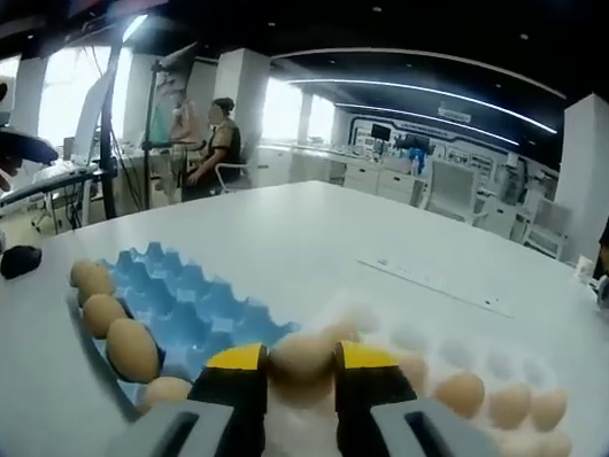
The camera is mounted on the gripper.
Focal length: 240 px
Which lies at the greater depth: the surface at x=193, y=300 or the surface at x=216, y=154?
The farther one is the surface at x=216, y=154.
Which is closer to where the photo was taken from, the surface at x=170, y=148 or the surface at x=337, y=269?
The nearer one is the surface at x=337, y=269.
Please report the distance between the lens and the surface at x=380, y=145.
About 5.4 metres from the camera.
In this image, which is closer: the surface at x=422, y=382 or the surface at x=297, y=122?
The surface at x=422, y=382 is nearer.
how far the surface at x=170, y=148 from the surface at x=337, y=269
It's about 1.9 metres.
